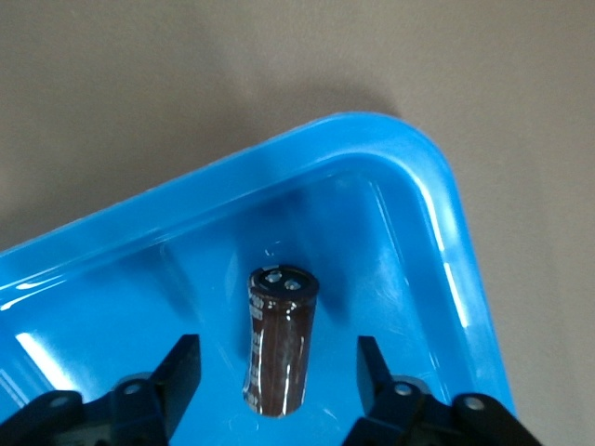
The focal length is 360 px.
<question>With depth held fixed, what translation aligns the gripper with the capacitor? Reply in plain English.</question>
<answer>Translate 0.1cm to the right and 1.9cm up.</answer>
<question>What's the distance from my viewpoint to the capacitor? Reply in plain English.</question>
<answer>Roughly 14.5cm from the viewpoint.</answer>
